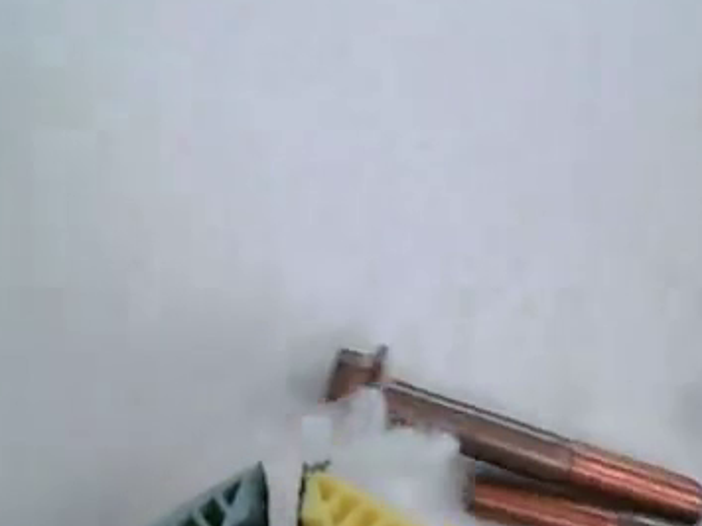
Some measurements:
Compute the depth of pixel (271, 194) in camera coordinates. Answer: Approximately 19.0 cm
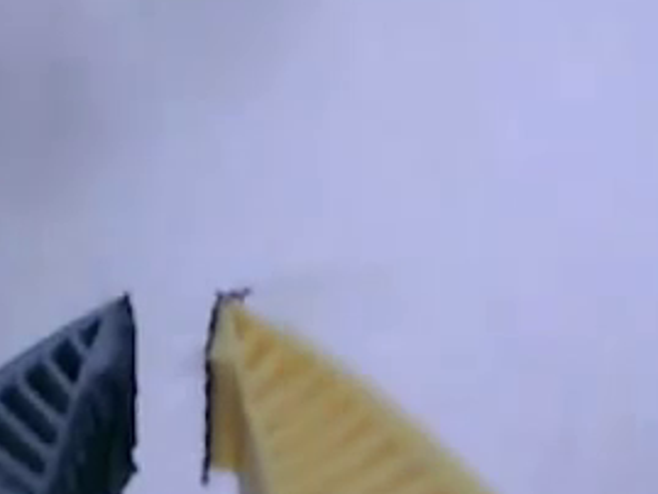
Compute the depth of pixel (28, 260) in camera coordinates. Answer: Approximately 16.9 cm
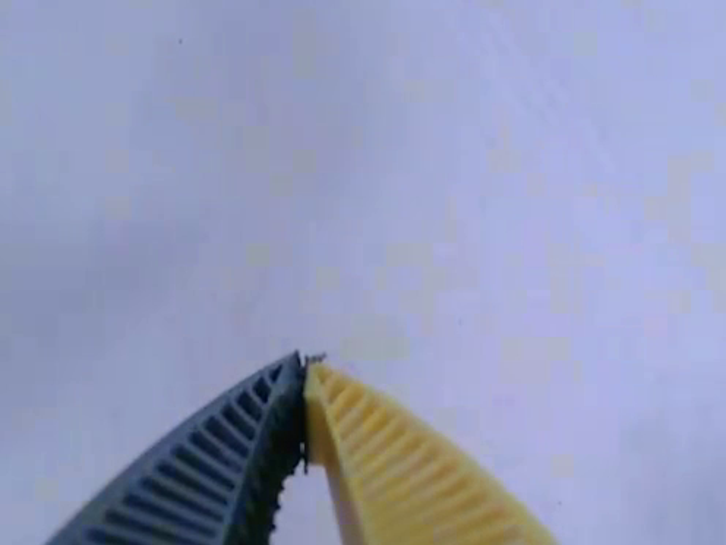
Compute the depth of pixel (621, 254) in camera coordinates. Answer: Approximately 19.8 cm
